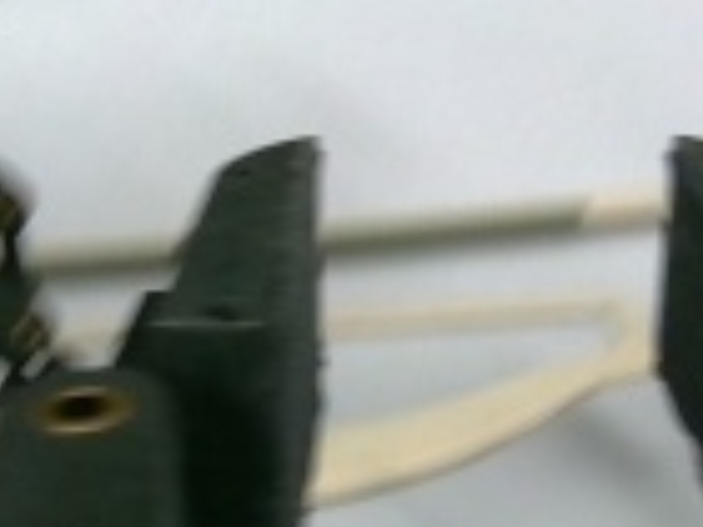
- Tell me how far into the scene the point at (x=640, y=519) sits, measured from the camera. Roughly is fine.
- 9 in
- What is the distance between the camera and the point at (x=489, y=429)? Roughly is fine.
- 10 in
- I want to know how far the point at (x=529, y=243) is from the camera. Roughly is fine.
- 11 in
